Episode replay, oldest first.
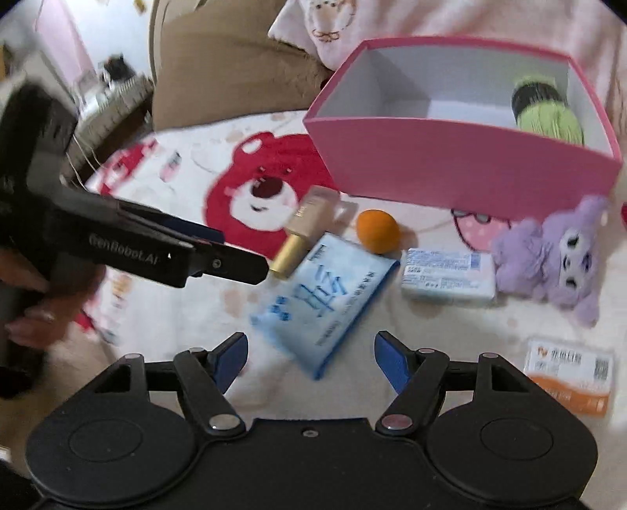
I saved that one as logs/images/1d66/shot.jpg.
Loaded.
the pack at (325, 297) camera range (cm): 25.8
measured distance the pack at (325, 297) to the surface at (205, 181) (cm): 32.2
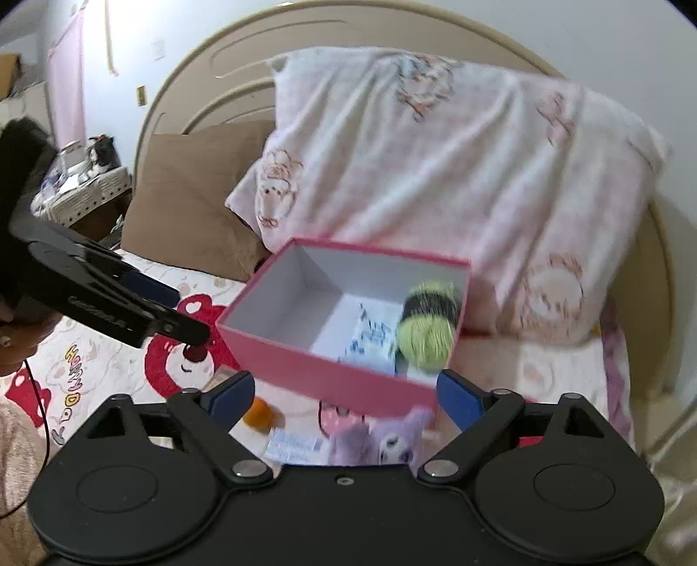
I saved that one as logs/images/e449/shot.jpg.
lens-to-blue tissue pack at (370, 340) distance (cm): 45.3
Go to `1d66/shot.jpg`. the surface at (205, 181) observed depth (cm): 45.1
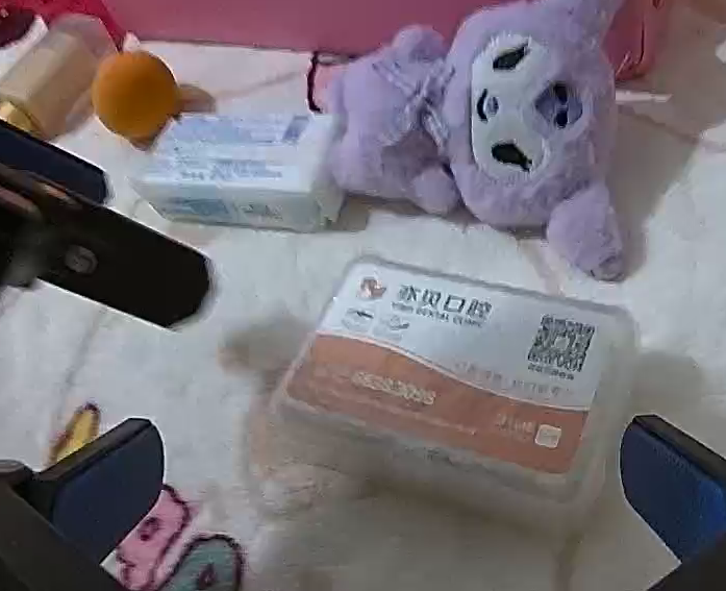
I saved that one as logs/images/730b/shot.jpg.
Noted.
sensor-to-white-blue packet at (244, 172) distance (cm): 28.4
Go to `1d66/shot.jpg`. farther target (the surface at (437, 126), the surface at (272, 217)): surface at (272, 217)
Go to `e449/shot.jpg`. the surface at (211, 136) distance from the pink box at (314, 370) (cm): 62.4
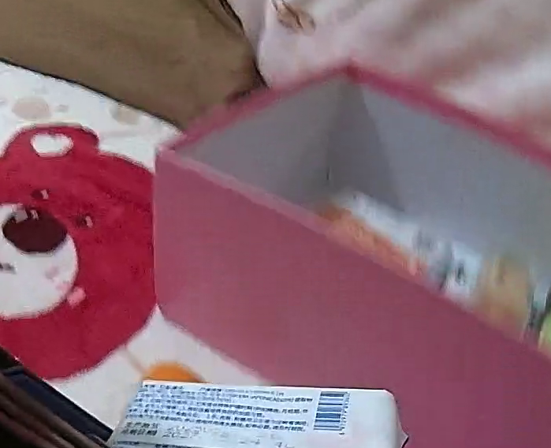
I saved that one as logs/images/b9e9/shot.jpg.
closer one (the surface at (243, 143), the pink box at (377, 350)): pink box at (377, 350)
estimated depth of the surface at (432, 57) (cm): 42.2
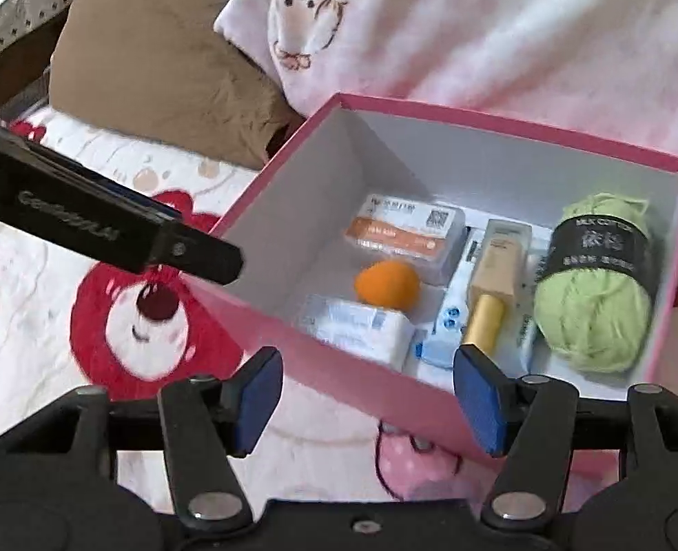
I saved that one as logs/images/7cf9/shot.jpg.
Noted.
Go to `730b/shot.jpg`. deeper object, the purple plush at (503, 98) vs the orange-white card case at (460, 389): purple plush
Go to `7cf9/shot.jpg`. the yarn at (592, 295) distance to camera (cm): 28.2
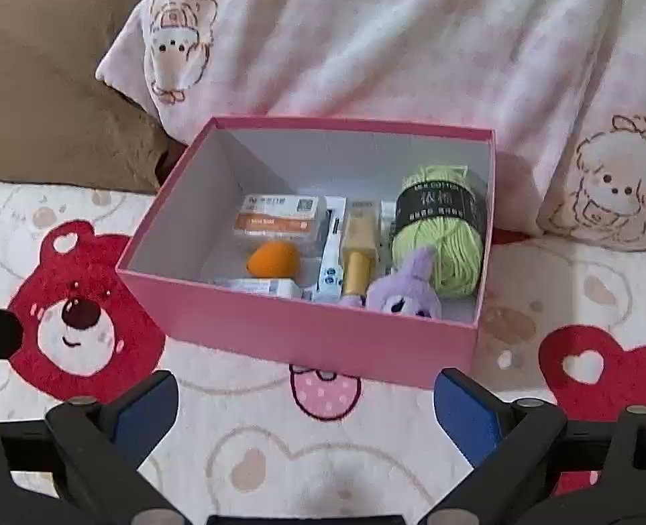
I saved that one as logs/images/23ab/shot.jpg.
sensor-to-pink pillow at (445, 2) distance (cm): 39.3
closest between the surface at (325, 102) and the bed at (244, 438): bed at (244, 438)
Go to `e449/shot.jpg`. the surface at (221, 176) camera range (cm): 59.9
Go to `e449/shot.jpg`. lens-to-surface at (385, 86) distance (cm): 39.2
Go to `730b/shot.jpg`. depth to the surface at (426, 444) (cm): 19.2
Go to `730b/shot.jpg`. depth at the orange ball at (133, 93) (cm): 32.4
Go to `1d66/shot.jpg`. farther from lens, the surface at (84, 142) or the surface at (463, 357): surface at (84, 142)
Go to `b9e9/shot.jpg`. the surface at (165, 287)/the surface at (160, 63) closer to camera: surface at (165, 287)
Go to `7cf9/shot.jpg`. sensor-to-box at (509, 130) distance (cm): 34.0
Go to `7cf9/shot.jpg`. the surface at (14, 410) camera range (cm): 40.7
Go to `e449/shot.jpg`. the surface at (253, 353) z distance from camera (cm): 39.3
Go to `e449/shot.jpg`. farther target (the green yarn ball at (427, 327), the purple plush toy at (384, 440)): green yarn ball
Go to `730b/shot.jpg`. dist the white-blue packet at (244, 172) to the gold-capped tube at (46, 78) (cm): 15.6
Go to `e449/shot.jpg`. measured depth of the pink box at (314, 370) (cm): 35.5
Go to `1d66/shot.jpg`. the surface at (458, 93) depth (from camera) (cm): 31.2
